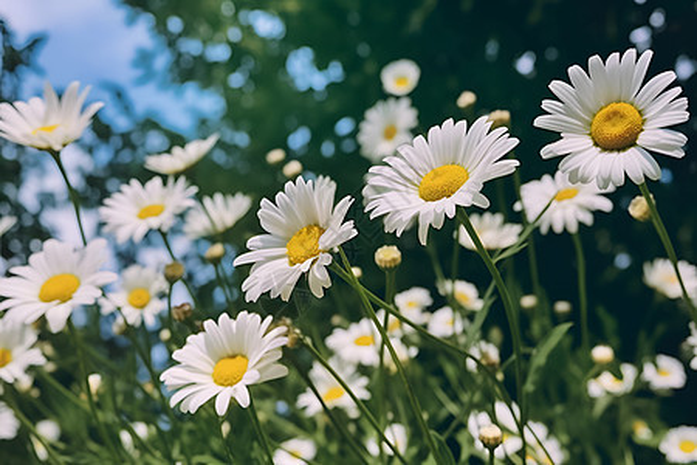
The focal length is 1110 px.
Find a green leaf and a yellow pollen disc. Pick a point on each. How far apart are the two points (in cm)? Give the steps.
Green leaf: at (544, 354), depth ~ 42.7 cm
Yellow pollen disc: at (617, 126), depth ~ 37.3 cm
Difference across the image ~ 8.4 cm
Depth difference = 42.7 - 37.3 = 5.4 cm
Straight-line distance = sqrt(difference across the image**2 + depth difference**2) = sqrt(8.4**2 + 5.4**2) = 10.0 cm
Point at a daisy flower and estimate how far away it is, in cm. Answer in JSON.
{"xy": [614, 120], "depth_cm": 37.6}
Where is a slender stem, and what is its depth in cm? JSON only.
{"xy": [510, 313], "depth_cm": 37.5}
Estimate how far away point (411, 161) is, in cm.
38.2
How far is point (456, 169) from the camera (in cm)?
37.6
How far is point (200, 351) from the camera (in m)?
0.395
